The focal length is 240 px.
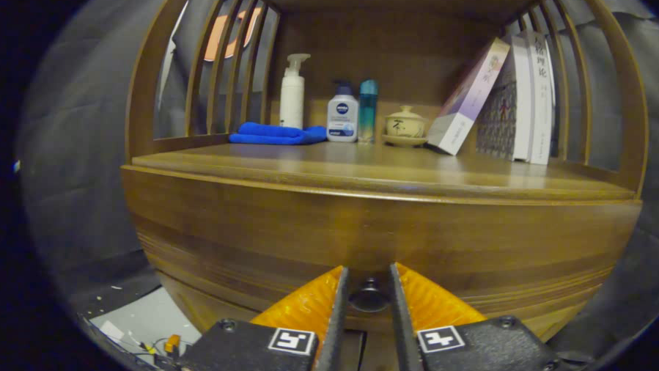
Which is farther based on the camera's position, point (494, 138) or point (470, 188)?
point (494, 138)

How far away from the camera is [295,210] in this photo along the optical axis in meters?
0.14

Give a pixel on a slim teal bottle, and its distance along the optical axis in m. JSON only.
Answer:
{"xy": [367, 109], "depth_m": 0.438}

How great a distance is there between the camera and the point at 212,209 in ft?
0.51

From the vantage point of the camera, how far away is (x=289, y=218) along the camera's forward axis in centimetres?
14.2

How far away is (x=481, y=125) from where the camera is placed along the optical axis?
1.289ft

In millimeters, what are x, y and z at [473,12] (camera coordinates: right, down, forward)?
(287, -427, 291)

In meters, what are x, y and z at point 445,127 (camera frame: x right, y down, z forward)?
(0.171, -0.099, 0.313)

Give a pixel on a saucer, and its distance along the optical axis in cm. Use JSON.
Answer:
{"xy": [405, 141], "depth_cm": 39.7}

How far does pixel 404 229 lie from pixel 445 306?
5.7 centimetres

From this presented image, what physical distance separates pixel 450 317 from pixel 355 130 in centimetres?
42.9

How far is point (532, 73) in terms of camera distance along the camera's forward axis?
21.7 cm

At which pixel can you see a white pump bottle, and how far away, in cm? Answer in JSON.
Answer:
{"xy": [292, 94], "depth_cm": 41.6}

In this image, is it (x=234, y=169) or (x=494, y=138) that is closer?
(x=234, y=169)

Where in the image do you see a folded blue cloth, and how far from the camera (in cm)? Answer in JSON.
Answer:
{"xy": [276, 134], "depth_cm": 37.4}

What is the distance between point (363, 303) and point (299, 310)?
52 mm

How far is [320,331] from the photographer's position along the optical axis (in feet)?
0.26

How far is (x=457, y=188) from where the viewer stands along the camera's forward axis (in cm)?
12.2

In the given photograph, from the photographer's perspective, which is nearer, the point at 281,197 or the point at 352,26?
the point at 281,197

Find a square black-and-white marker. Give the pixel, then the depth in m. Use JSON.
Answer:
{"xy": [292, 341], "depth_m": 0.064}

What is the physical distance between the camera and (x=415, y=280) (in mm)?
114

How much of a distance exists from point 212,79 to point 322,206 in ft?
1.07
